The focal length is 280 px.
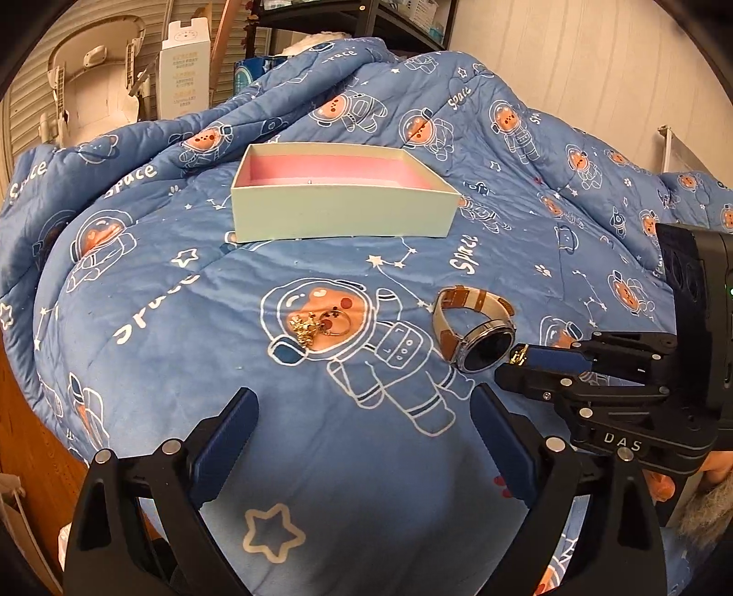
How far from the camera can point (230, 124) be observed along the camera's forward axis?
29.1 centimetres

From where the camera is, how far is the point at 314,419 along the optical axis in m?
0.12

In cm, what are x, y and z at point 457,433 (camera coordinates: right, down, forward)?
(4.6, 6.2, 12.5)

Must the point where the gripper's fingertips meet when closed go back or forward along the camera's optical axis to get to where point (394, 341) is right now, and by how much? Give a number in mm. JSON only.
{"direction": "forward", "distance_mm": 32}

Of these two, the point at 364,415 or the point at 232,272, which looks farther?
the point at 232,272

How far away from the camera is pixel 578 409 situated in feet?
0.33

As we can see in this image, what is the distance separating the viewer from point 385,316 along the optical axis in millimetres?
175

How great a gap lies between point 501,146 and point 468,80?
0.14 m

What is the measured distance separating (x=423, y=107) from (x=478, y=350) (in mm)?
419

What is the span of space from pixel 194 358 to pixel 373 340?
0.329 feet

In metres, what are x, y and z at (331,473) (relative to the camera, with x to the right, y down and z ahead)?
(-0.014, 0.069, 0.102)

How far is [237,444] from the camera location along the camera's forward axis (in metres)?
0.09

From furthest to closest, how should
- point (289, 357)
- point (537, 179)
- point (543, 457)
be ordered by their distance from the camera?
1. point (537, 179)
2. point (289, 357)
3. point (543, 457)

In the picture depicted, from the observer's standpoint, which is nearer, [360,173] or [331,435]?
[331,435]

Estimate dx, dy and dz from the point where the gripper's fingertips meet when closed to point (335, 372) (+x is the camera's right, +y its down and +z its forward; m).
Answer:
(-0.015, -0.002, 0.010)

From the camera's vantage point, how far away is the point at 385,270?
209 mm

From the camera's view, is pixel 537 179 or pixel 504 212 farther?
pixel 537 179

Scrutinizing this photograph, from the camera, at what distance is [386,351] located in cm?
15.7

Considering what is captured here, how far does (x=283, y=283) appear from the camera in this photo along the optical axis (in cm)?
18.2

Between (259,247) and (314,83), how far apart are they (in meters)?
0.33

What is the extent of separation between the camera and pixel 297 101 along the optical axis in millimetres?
336

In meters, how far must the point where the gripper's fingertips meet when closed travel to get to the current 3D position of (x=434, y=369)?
0.04

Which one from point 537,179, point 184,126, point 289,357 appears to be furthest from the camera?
point 537,179

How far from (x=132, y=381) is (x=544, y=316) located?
0.985 ft

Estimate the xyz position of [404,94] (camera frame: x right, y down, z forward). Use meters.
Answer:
(0.062, -0.343, 0.351)

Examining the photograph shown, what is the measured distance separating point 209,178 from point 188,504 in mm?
352

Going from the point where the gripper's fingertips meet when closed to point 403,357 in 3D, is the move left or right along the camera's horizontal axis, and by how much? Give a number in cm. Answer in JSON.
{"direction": "right", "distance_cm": 2.1}
